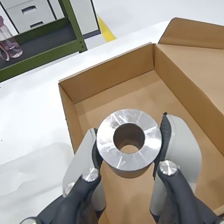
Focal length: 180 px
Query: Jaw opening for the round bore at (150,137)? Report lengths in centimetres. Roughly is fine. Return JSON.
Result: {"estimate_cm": 4}
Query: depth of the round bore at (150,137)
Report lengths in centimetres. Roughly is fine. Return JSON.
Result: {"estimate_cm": 11}
